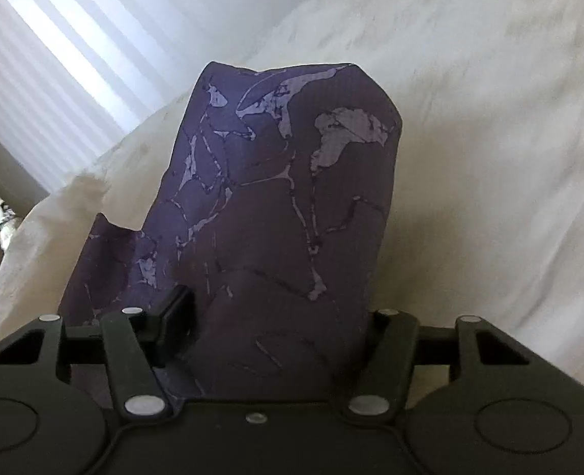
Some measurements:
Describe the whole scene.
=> A black gripper at the bottom of the view is up against a dark purple patterned cloth that rises in folds. Behind it is a pale cream fabric, with a lighter, faintly striped area at the top left.
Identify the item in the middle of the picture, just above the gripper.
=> It is a piece of dark purple fabric with a pale, vein-like pattern.
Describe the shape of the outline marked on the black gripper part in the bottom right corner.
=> An oval
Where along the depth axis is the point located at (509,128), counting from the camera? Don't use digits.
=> twenty centimetres
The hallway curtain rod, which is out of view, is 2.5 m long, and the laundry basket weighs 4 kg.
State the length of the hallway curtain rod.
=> The hallway curtain rod is 2.5 m long.
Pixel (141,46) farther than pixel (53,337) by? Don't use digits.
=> one hundred eighteen centimetres
